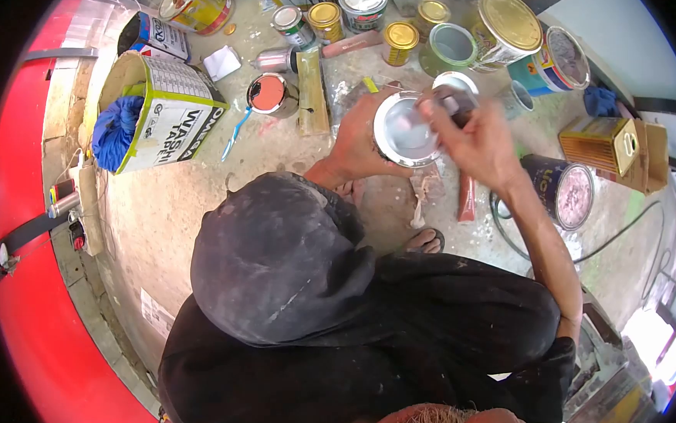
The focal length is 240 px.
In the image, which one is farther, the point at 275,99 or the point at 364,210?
the point at 364,210

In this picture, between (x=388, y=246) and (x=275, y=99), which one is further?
(x=388, y=246)

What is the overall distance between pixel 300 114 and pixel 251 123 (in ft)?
0.480

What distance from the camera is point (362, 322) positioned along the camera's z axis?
0.272 m

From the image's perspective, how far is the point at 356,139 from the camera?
1.038 feet

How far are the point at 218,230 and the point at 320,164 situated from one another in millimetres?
255

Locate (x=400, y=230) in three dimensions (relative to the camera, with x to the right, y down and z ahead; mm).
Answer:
(168, 51, 622)

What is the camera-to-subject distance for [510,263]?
60.5 centimetres

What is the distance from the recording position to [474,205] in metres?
0.580

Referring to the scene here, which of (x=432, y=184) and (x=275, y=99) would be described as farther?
(x=432, y=184)

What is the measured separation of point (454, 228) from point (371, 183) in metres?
0.265

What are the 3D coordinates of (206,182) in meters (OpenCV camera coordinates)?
(-0.418, -0.096, 0.672)

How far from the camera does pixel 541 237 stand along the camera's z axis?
200 millimetres

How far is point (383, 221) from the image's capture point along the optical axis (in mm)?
622

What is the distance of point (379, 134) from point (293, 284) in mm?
240

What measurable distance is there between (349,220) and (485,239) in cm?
42.4

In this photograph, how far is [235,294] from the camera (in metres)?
0.125

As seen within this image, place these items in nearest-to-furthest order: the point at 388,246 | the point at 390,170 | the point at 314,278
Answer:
the point at 314,278 → the point at 390,170 → the point at 388,246

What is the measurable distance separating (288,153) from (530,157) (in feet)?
2.313

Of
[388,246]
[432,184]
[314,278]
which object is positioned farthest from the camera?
[388,246]

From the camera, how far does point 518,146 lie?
0.508 metres

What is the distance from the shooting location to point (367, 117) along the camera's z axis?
0.300 m

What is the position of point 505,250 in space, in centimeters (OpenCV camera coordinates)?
(52.1, 11.7, 59.9)
